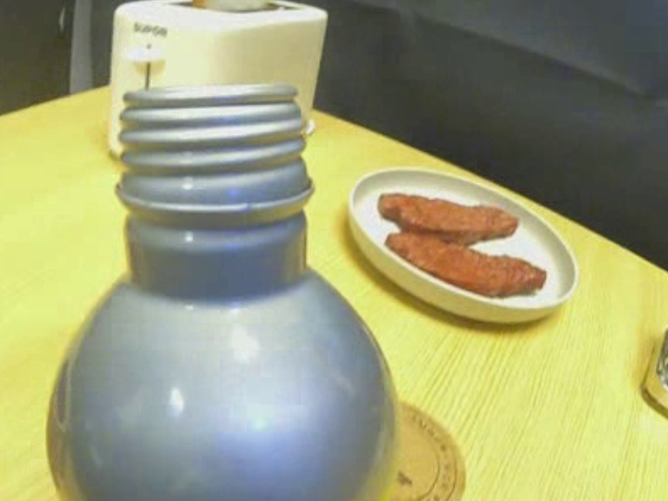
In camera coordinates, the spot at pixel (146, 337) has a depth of 75 millimetres.
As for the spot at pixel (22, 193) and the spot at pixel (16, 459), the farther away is the spot at pixel (22, 193).
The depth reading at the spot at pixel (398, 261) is 371 millimetres.
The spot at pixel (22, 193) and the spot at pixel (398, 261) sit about 321 millimetres from each other.
